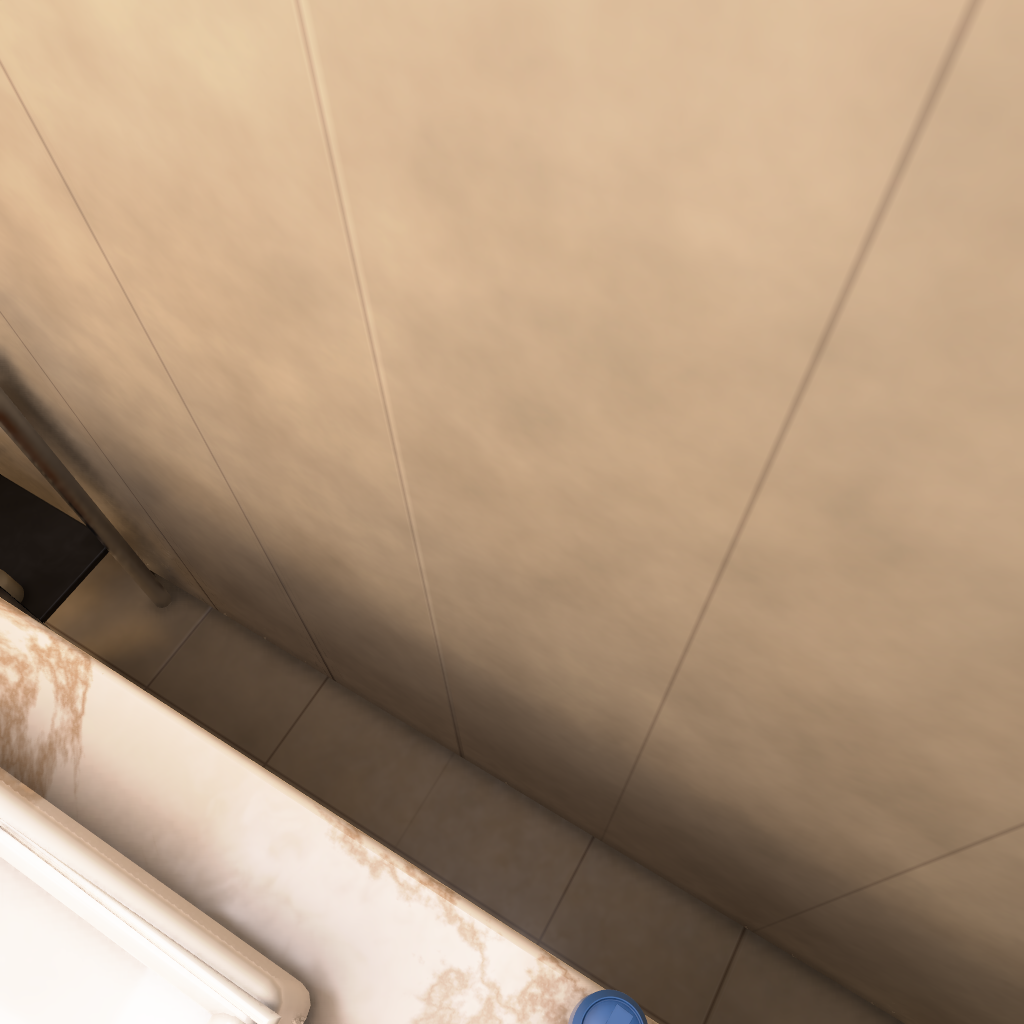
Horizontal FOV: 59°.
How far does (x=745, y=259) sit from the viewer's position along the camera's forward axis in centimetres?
42.8

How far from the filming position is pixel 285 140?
0.54 metres

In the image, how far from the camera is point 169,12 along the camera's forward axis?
1.663ft

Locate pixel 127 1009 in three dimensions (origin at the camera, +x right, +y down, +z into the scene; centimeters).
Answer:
(-30.4, 39.3, 71.2)

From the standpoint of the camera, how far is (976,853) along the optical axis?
2.682ft

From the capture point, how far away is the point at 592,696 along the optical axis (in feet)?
3.42

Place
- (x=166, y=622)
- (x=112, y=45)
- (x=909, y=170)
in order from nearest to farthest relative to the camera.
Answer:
(x=909, y=170) → (x=112, y=45) → (x=166, y=622)

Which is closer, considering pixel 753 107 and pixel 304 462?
pixel 753 107

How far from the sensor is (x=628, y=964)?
154.8cm

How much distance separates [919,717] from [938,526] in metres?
0.24

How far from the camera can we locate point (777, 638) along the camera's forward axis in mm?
701

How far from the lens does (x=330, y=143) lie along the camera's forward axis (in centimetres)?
52.2

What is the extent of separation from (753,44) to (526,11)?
0.10m

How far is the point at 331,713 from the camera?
176.9 cm

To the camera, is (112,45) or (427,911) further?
(427,911)

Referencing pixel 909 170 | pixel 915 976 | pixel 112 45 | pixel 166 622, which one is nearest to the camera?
pixel 909 170

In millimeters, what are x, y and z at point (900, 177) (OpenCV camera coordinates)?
(153, -132, 355)

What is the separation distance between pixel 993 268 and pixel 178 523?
1321mm

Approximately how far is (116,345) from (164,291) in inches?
8.16

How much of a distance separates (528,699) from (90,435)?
0.74m

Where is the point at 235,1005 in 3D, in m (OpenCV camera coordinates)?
(-0.185, 0.331, 0.604)

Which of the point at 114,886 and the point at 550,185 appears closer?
the point at 550,185

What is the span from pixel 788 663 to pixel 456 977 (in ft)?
1.21
